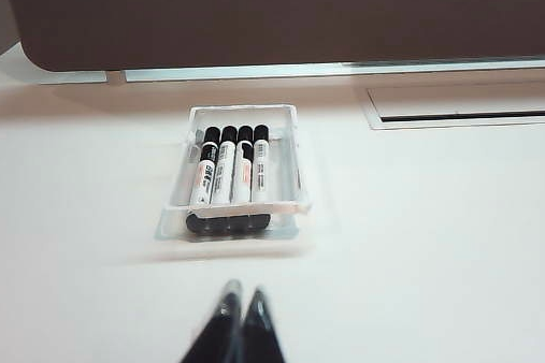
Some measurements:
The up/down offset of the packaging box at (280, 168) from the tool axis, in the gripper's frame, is 0.17 m down.
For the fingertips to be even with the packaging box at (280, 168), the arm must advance 0.29 m.
